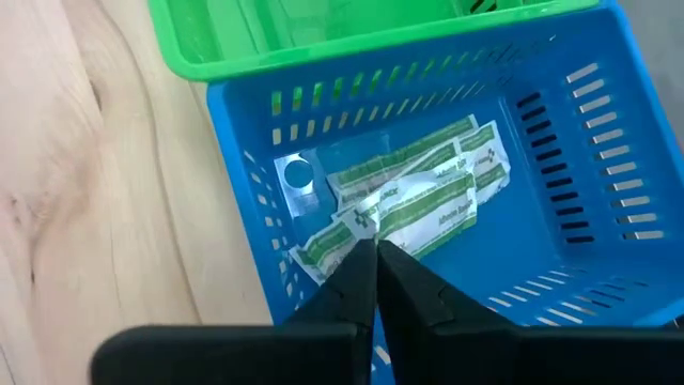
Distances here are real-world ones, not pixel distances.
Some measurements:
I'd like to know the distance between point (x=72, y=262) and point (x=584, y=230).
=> 0.212 m
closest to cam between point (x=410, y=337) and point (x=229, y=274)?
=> point (x=410, y=337)
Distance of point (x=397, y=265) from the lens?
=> 0.085 m
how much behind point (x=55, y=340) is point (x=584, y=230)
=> 0.032 m
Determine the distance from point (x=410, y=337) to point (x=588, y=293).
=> 0.110 m
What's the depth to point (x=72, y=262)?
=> 0.128 m
